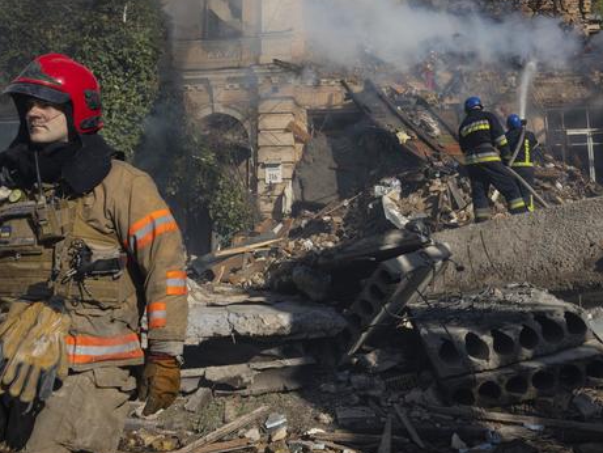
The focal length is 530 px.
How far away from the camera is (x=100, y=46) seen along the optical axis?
520 inches

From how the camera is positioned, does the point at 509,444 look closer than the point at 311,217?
Yes

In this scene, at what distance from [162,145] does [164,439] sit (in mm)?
10919

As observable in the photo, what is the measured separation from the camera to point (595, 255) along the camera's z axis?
4.90 meters

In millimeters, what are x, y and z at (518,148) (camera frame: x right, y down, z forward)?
(2891, -1036, 7107)

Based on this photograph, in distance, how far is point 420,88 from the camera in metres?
13.5

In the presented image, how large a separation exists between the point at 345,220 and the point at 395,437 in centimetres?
753

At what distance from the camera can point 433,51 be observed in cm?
1414

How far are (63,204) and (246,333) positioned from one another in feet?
8.67

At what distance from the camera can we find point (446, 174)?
1057cm

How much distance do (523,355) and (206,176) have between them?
9953 mm

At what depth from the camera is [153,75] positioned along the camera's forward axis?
1362 cm

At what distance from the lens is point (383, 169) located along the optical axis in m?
11.8

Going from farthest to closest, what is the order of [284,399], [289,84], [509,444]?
[289,84], [284,399], [509,444]

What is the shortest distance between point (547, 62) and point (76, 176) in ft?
45.9

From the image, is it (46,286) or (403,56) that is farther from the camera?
(403,56)

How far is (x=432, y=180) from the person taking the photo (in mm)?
10479

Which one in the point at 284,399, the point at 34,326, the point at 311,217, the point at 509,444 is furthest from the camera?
the point at 311,217

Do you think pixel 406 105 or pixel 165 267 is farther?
pixel 406 105

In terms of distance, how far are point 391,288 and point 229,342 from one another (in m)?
1.47

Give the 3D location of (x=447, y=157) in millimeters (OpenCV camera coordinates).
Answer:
(3060, -1435, 11140)

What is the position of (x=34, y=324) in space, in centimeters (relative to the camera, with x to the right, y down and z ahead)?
(-94, 34, 186)

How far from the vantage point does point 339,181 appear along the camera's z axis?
1265 cm
